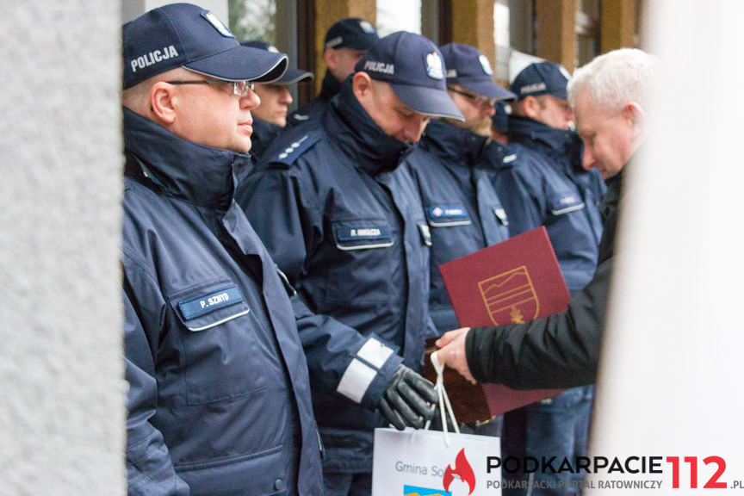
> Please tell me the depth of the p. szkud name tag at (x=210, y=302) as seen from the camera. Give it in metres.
2.03 m.
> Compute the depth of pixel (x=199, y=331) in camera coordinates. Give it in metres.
2.01 m.
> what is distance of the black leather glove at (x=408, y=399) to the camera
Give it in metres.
2.40 m.
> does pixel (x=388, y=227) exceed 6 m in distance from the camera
No.
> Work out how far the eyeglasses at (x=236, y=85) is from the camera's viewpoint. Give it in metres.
2.21 m.
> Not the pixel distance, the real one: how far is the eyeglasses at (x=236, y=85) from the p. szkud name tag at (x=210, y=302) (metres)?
0.43 m.
